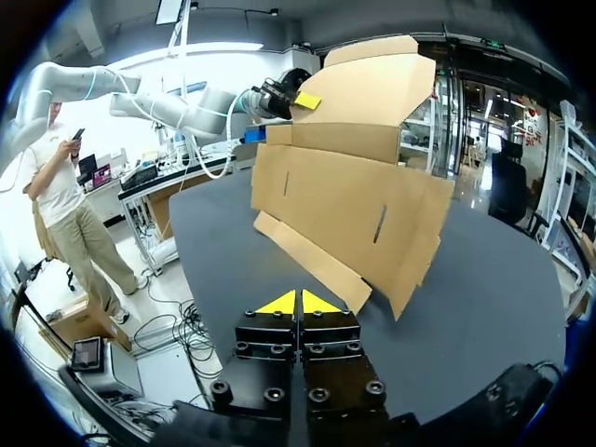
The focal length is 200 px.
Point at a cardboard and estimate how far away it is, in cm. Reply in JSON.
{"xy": [336, 277], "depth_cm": 25.0}
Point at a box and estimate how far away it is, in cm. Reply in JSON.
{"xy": [328, 179], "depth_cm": 26.1}
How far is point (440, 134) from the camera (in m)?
1.93
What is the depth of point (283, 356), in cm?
6.5
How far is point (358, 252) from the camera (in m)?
0.23
